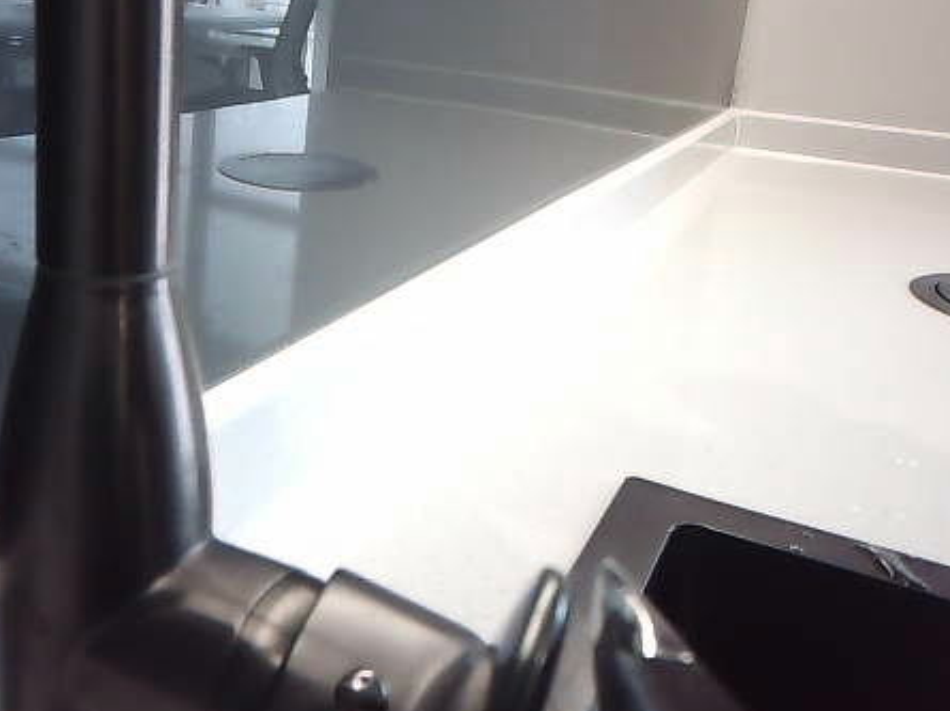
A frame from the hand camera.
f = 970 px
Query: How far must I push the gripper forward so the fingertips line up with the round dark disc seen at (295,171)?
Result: Close to 28.6 cm.
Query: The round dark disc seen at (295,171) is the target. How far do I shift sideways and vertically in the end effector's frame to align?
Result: It's 2.6 cm left and 9.4 cm down in the gripper's frame.
